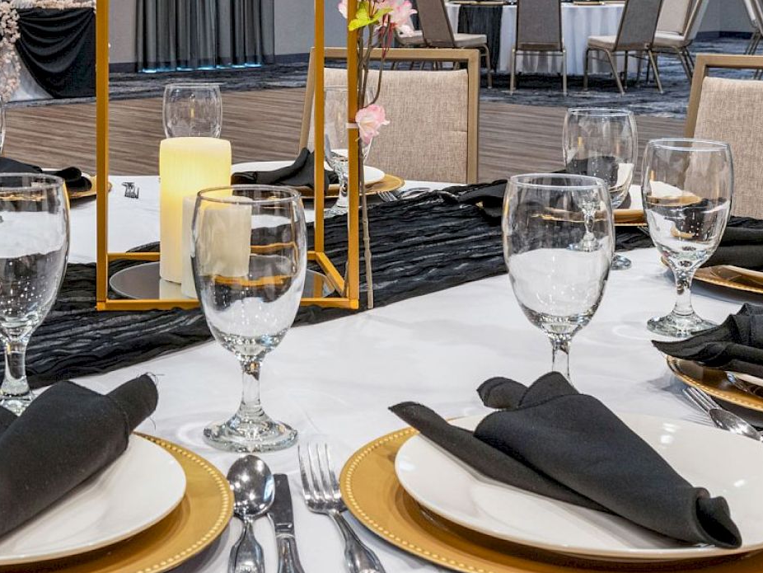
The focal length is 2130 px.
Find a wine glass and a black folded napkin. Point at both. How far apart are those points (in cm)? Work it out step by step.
Wine glass: at (249, 293), depth ≈ 146.5 cm
Black folded napkin: at (576, 457), depth ≈ 136.2 cm
Difference in the image plane ≈ 22.7 cm
Depth difference = 146.5 − 136.2 = 10.3 cm
Total distance = √(difference in the image plane² + depth difference²) = √(22.7² + 10.3²) = 24.9 cm
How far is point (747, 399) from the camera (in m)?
1.616
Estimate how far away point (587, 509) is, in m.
1.351
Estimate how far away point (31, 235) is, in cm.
151.5
